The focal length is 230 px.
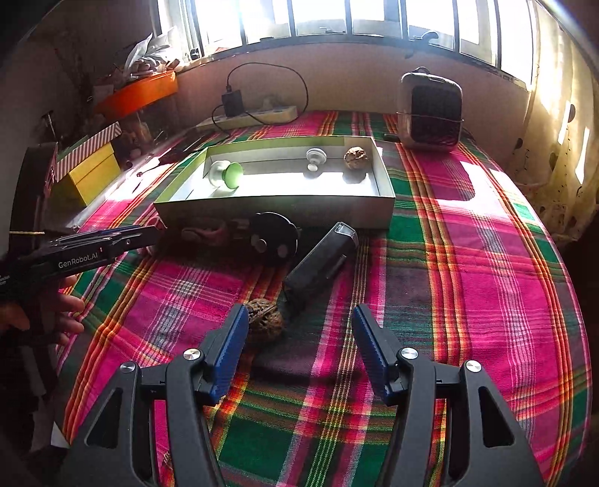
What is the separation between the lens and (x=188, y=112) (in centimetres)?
57.7

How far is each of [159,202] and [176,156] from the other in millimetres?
243

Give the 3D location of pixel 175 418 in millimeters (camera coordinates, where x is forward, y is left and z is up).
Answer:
(44, 33, -46)

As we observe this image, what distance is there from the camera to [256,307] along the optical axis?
13.3 cm

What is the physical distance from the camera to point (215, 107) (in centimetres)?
56.1

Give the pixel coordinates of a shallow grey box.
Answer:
(277, 210)

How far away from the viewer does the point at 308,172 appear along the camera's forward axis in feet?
0.91

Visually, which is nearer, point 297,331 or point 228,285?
point 297,331

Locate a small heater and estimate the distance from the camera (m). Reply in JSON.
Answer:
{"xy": [431, 109], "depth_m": 0.258}

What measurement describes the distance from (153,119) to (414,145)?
2.155ft

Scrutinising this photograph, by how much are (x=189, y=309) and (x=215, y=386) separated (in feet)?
0.37

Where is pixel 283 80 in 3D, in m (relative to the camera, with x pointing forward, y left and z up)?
(0.481, 0.037, 0.445)

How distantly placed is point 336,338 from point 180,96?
0.78m

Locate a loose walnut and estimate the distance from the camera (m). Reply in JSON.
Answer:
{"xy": [264, 318], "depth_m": 0.130}

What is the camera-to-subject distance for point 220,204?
200 mm

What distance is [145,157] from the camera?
1.574ft

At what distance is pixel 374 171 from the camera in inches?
10.31

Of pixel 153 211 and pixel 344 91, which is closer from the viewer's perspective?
pixel 153 211

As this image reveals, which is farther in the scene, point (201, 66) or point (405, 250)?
point (201, 66)

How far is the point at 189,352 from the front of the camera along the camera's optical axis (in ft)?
0.25
